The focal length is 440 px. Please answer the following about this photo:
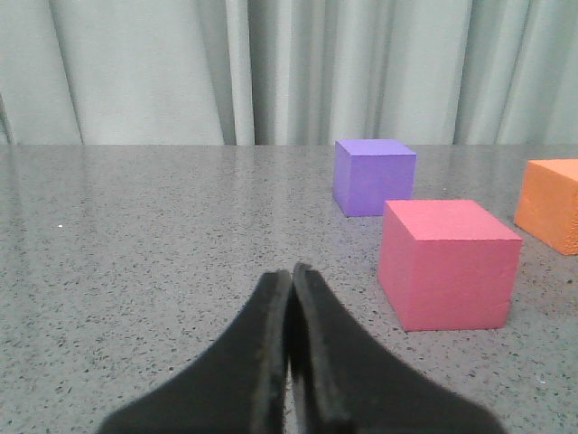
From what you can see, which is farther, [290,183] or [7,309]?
[290,183]

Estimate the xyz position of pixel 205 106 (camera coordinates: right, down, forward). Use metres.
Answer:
(-0.120, -0.129, 0.634)

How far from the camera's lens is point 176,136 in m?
0.644

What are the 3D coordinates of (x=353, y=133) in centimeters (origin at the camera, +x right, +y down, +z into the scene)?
(9.8, -9.7, 67.7)

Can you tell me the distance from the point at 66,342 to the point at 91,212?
0.187 meters

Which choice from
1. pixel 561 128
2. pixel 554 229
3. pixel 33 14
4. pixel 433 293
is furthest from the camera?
pixel 561 128

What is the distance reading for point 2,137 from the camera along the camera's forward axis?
0.621 metres

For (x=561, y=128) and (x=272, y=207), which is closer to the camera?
(x=272, y=207)

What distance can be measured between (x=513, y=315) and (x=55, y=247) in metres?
0.328

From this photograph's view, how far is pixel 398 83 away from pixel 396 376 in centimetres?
65.7

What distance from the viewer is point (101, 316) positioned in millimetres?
265

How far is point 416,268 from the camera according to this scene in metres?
0.244

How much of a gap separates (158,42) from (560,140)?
654 millimetres

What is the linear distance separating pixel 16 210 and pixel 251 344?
415 mm

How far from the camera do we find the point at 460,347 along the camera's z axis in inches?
9.70

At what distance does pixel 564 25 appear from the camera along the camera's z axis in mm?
661

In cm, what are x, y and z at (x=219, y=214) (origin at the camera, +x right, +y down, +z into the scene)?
(-6.6, 1.7, 41.1)

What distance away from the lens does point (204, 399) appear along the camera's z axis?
0.060 m

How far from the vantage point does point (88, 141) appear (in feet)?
2.095

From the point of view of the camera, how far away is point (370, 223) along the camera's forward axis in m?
0.398

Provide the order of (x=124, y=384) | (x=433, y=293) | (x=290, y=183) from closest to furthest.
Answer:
(x=124, y=384)
(x=433, y=293)
(x=290, y=183)

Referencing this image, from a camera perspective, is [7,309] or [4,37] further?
[4,37]

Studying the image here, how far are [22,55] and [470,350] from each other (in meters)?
0.616
